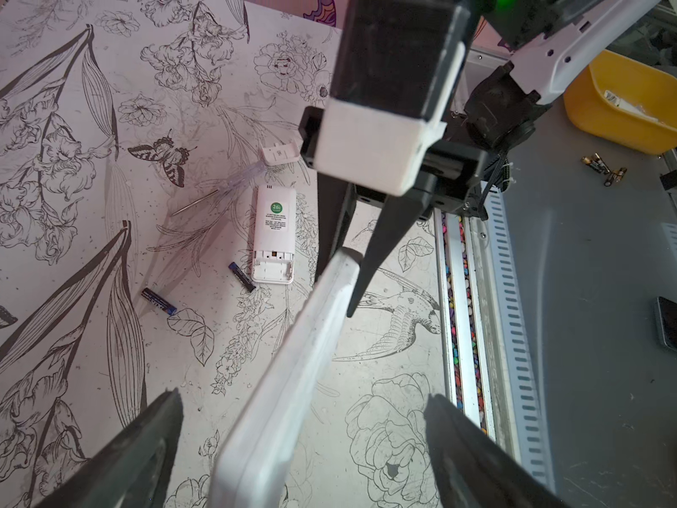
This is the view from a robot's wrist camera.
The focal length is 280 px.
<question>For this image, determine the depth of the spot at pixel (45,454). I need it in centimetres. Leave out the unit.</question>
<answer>23.8</answer>
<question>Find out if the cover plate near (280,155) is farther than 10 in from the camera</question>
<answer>Yes</answer>
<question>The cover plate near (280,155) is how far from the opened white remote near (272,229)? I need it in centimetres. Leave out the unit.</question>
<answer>12.4</answer>
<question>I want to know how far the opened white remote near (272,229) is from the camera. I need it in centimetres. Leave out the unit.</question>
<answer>36.2</answer>
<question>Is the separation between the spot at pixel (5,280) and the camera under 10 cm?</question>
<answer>No</answer>
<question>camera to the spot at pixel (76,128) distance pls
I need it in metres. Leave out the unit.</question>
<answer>0.342</answer>
